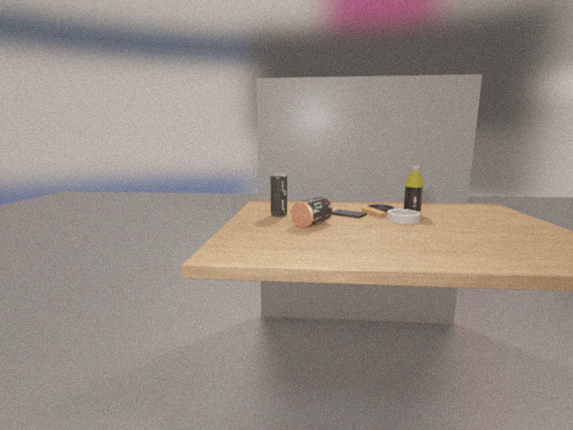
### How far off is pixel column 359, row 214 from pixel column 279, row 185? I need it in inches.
10.4 inches

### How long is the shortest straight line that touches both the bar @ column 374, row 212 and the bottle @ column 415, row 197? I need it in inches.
3.1 inches

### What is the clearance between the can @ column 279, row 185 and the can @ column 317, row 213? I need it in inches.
3.3 inches

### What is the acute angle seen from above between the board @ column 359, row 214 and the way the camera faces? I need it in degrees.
55 deg

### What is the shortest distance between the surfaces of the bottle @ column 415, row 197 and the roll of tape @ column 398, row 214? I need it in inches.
0.8 inches

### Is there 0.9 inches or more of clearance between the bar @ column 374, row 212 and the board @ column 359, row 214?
no

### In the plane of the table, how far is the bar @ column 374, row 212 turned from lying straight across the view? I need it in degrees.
70 deg

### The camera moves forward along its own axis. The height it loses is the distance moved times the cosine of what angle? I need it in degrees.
77 deg

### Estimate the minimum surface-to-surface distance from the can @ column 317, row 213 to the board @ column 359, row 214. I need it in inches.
3.5 inches

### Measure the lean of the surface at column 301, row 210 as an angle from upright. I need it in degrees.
0 deg

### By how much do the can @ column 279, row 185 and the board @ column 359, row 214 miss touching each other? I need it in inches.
5.5 inches

